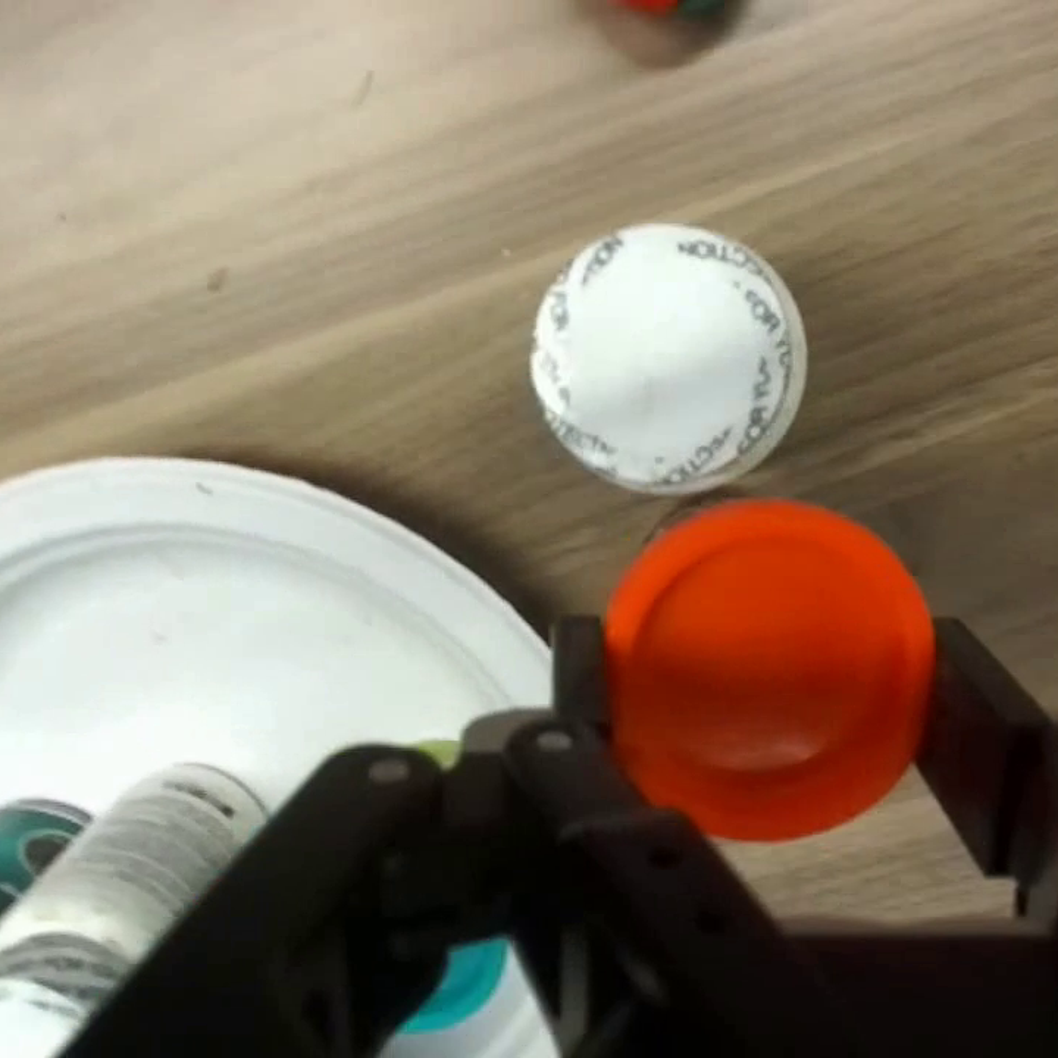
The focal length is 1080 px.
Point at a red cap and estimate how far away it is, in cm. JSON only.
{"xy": [766, 614], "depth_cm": 16.0}
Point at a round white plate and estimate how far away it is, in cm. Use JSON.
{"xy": [144, 614], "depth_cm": 27.8}
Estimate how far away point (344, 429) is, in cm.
26.1
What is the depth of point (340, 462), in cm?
26.3
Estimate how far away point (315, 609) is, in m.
0.27
